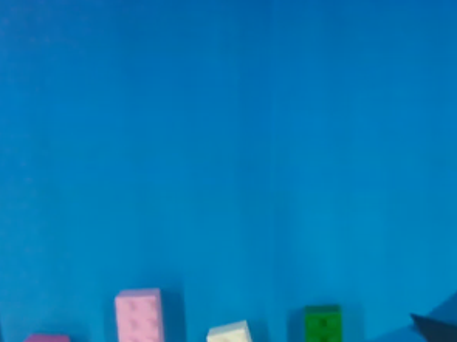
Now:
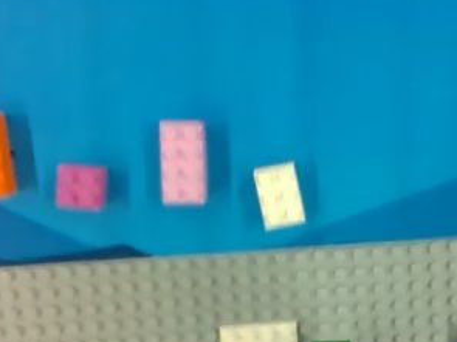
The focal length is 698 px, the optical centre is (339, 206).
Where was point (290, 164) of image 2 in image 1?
[242, 324]
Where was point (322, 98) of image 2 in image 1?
[270, 262]
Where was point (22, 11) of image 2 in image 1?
out of view
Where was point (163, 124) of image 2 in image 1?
[119, 298]
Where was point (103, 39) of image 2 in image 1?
[60, 221]
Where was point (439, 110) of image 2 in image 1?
[380, 268]
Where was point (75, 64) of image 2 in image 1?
[34, 245]
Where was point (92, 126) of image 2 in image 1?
[53, 300]
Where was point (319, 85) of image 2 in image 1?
[266, 252]
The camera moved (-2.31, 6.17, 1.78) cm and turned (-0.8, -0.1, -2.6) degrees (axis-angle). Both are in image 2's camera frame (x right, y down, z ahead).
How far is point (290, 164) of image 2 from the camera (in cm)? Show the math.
Match in image 1: (242, 324)
Lens distortion: small
With the camera's turn undone = (242, 324) rotated by (0.8, 0.1, 2.6) degrees = (238, 309)
Disparity in y = 309 - 164 = 145 px
Pixels from centre = 309 - 206 = 103 px
Depth = (focal length × move down - pixels from centre × move ahead) / disparity = (698 × 6.17 - 103 × 1.78) / 145 = (4306.66 - 183.34) / 145 = 4123.32 / 145 = 28.4 cm
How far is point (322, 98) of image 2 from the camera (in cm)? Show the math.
Match in image 1: (270, 262)
Lens distortion: small
With the camera's turn undone = (270, 262) rotated by (0.8, 0.1, 2.6) degrees = (269, 249)
Disparity in y = 249 - 98 = 151 px
Pixels from centre = 249 - 206 = 43 px
Depth = (focal length × move down - pixels from centre × move ahead) / disparity = (698 × 6.17 - 43 × 1.78) / 151 = (4306.66 - 76.54) / 151 = 4230.12 / 151 = 28.0 cm
